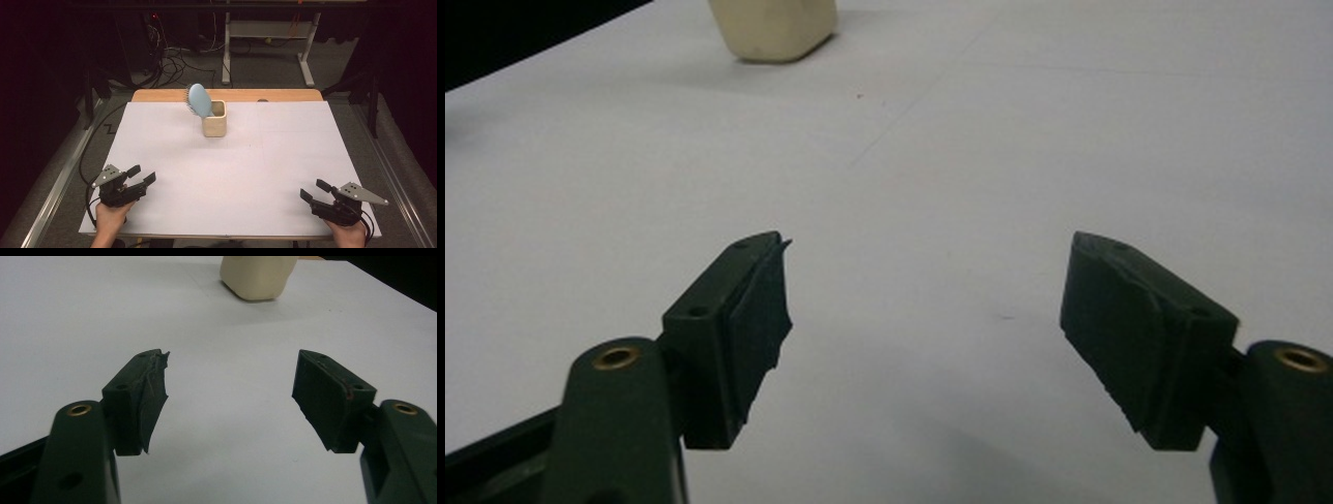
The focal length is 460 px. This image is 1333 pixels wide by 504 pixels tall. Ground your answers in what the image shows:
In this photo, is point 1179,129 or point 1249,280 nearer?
point 1249,280

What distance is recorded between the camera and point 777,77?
1.141 ft

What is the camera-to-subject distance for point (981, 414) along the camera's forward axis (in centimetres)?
13.4

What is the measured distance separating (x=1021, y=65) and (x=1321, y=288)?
20.4 cm

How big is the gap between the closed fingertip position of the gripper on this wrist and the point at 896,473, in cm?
5.7

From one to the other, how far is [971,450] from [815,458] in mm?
46

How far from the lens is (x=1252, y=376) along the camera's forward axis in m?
0.06

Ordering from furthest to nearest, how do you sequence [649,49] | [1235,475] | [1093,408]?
[649,49], [1093,408], [1235,475]

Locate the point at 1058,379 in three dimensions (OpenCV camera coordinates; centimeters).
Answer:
(5.2, 3.9, 13.8)

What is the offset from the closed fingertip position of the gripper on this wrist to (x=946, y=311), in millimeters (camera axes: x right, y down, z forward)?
(12, 15, 51)

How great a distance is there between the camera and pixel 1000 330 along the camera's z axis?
15.4 cm

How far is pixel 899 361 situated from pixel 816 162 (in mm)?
136

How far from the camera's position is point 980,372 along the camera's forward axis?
14.4 cm

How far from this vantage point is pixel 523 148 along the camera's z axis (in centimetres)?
33.0

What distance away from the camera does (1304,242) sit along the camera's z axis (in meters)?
0.16

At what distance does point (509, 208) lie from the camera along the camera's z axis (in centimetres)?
26.9

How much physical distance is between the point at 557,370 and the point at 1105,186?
235mm

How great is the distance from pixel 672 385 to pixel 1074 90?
0.26 meters

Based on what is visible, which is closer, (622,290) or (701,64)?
(622,290)

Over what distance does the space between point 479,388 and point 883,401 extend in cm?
15.9

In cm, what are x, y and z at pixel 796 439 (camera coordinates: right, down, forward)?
(-2.8, 5.7, 13.8)

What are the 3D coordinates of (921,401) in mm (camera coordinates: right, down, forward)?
(10, 46, 140)

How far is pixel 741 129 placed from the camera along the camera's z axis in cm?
29.4

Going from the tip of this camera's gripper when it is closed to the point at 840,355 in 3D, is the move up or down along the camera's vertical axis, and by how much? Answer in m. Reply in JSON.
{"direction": "down", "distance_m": 0.029}

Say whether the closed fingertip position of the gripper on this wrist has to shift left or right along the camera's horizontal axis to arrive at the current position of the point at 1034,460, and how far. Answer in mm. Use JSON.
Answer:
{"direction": "right", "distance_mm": 31}

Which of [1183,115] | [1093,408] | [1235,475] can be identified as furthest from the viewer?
[1183,115]

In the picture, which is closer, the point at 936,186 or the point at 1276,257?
the point at 1276,257
